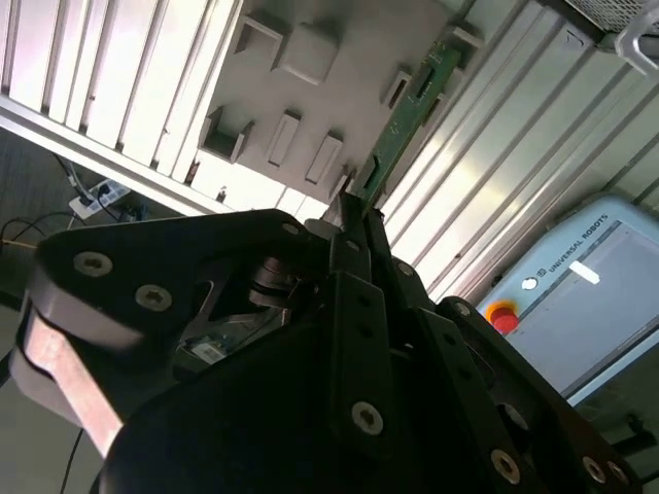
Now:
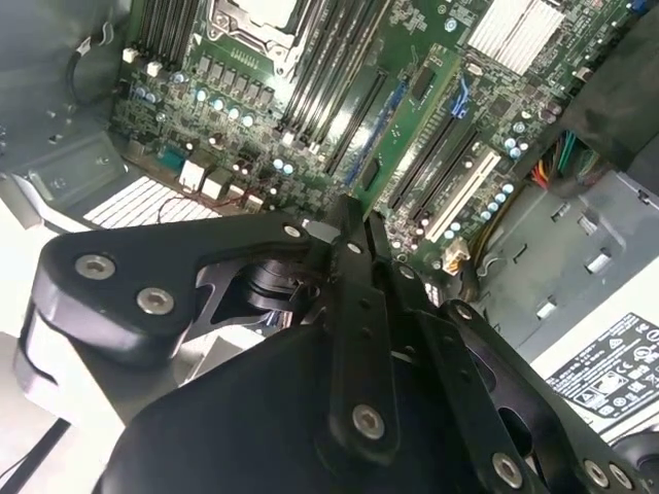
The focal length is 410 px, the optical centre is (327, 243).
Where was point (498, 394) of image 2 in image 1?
on the gripper
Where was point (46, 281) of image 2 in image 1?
on the gripper
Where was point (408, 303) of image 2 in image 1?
on the gripper
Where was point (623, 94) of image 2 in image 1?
out of view
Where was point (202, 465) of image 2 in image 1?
on the gripper
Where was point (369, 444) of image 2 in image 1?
on the gripper
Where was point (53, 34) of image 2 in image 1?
out of view
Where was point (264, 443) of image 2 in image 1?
on the gripper
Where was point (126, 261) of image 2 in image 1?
on the gripper
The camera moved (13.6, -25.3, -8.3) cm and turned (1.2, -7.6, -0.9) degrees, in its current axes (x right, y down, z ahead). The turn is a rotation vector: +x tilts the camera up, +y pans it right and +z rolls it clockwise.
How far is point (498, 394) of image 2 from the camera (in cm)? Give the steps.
Same point in image 1: it moves with the camera, so can't triangulate
Estimated depth ≈ 10.4 cm
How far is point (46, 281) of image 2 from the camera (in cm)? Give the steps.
Same point in image 1: it moves with the camera, so can't triangulate
Estimated depth ≈ 6.8 cm
